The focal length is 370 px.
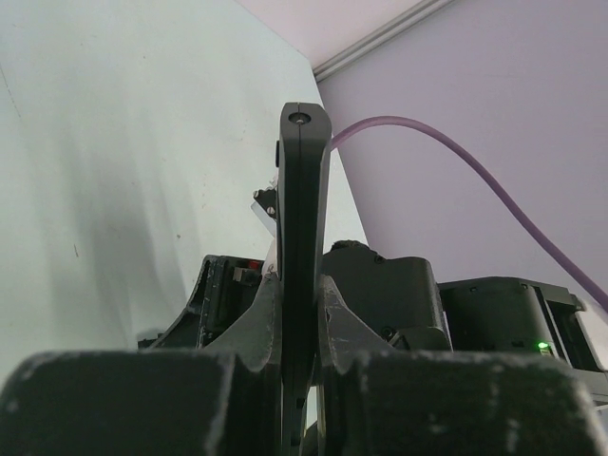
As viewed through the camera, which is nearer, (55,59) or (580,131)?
(55,59)

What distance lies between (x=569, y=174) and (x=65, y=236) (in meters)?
0.795

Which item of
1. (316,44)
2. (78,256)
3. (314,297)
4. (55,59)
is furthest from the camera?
(316,44)

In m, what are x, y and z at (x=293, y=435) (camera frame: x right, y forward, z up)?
(-0.005, 0.118, -0.066)

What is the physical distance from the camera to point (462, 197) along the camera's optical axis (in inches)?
31.05

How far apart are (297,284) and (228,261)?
0.150 meters

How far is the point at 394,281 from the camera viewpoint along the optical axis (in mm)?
164

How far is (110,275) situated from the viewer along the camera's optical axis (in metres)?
0.302

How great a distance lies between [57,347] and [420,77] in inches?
32.92

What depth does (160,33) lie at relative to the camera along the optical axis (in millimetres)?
455

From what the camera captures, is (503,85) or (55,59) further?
(503,85)

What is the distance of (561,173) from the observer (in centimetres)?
69.3

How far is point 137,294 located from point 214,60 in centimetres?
37.7

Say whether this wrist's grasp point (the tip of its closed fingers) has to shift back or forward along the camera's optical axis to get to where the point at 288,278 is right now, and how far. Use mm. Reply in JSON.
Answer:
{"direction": "back", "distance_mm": 48}

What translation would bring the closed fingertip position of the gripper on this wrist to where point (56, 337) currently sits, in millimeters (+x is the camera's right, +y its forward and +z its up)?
(-172, 105, -56)

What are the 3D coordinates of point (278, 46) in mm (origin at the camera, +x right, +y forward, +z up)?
(-59, 765, 383)

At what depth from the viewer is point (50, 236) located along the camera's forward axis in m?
0.273

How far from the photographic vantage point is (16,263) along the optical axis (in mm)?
249

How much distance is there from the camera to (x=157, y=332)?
0.320m

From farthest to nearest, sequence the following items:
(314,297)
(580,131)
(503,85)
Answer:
(503,85) > (580,131) > (314,297)

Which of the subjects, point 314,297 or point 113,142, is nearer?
point 314,297

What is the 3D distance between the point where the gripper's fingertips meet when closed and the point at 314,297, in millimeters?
43

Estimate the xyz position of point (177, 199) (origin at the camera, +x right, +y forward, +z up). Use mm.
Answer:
(-138, 393, 34)

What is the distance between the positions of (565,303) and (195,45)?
0.521 m

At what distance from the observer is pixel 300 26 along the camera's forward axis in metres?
0.772

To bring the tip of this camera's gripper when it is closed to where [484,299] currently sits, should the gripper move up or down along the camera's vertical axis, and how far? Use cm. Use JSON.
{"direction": "down", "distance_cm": 2.2}

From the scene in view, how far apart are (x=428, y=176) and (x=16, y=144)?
2.419ft
